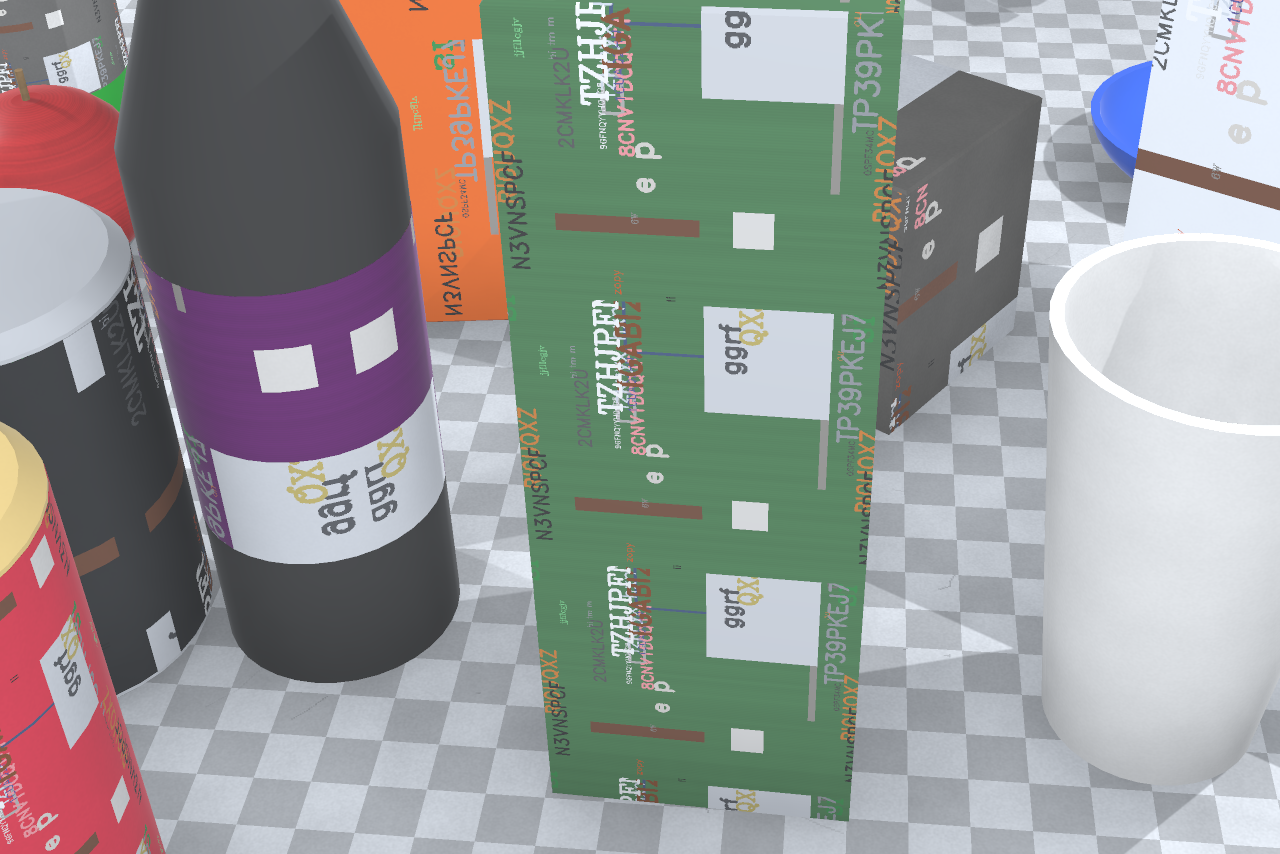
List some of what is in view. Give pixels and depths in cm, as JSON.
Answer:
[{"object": "cup", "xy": [1163, 505], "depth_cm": 33.9}]

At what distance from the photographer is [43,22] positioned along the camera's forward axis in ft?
2.062

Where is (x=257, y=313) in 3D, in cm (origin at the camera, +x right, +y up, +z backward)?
(-8.0, 2.4, -36.2)

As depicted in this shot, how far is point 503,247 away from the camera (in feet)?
1.011

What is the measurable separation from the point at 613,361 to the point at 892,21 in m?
0.084

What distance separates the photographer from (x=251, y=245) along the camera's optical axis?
0.351 metres

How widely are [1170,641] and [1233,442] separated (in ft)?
0.192

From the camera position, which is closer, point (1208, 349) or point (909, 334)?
point (1208, 349)

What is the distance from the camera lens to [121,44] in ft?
2.186

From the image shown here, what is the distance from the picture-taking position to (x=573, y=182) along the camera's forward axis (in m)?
0.298

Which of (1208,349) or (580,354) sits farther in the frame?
(1208,349)

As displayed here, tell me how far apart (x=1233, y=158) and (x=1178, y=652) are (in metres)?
0.157

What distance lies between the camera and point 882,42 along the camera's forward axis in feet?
0.898

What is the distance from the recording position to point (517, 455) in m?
0.499

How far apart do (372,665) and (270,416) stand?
0.265ft

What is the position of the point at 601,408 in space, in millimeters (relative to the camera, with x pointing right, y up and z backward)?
(-7, 4, -327)

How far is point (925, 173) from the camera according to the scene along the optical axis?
0.458 m

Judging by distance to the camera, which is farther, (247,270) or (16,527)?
(247,270)
